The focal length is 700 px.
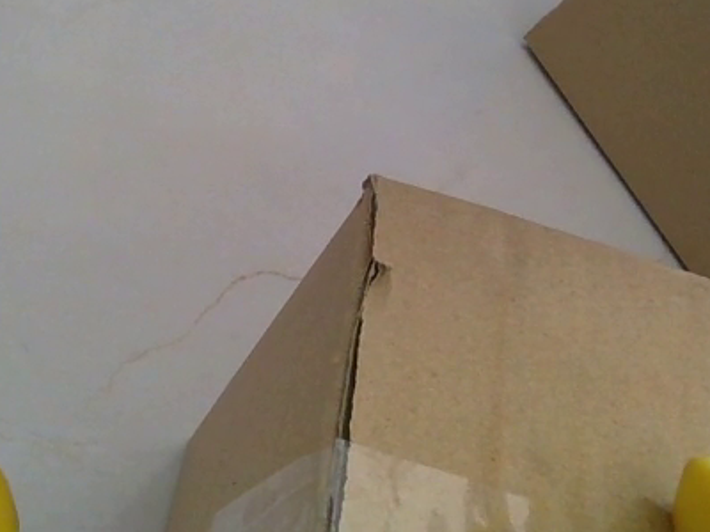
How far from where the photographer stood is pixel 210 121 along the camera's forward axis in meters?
0.285

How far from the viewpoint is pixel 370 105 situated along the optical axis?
324mm

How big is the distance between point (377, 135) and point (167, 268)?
11.9 cm

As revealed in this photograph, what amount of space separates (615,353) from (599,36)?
11.62 inches

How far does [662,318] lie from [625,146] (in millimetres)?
277

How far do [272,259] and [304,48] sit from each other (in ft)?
0.376

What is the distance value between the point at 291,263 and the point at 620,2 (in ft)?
0.707

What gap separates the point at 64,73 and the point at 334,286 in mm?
209

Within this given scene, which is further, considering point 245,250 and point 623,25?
point 623,25

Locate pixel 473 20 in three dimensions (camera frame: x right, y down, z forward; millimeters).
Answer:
(65, -136, 384)

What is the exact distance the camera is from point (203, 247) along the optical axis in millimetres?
259

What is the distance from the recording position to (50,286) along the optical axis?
0.758 ft

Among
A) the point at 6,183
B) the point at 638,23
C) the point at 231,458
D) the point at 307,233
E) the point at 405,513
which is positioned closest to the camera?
the point at 405,513

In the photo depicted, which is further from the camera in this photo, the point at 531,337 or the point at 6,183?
the point at 6,183

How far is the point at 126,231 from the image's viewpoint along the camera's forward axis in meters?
0.250

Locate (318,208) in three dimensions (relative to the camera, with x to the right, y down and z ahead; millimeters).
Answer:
(-15, -24, 287)

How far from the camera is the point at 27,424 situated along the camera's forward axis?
0.691 feet

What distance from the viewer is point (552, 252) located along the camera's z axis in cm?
11.3

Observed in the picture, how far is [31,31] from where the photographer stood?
271 millimetres

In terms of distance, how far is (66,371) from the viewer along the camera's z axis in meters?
0.222

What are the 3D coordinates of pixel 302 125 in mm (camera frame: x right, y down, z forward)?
(-23, -62, 303)

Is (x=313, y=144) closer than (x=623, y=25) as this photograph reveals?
Yes

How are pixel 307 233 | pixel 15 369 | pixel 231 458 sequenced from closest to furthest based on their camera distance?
1. pixel 231 458
2. pixel 15 369
3. pixel 307 233
